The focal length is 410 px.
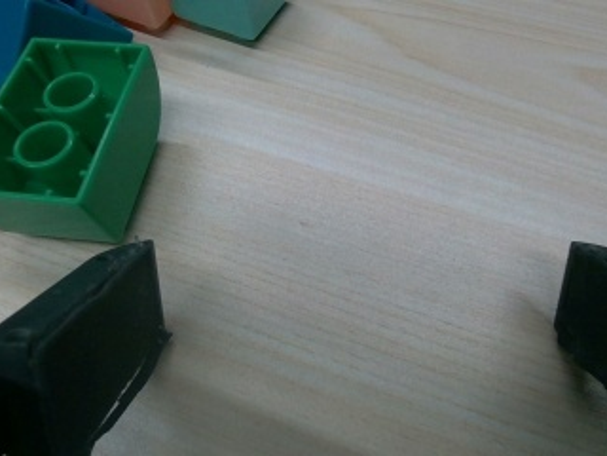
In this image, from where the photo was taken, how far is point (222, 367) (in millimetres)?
94

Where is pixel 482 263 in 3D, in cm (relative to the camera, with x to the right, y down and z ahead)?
(4.6, 0.9, 10.3)

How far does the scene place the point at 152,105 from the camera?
115 millimetres

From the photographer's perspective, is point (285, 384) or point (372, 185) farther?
point (372, 185)

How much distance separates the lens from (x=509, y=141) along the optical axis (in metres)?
0.120

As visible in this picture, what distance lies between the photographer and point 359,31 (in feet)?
0.474

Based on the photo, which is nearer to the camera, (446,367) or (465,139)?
(446,367)

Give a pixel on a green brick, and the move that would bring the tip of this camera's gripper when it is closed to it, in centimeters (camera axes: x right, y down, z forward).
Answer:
[63,143], offset (-7.2, -2.7, -0.9)

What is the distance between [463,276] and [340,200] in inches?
1.48

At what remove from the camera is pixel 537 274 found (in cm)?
10.1

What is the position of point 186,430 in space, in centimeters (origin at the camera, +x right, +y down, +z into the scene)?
(-2.5, 4.3, 8.9)

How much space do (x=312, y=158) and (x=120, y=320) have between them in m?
0.070

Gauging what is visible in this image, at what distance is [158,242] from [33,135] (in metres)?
0.038

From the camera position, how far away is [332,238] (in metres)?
0.108

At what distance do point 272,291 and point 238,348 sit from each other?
1.6 cm

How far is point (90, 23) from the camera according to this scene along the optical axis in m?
0.125

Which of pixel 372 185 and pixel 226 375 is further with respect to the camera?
pixel 372 185

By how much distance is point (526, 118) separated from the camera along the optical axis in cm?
12.3
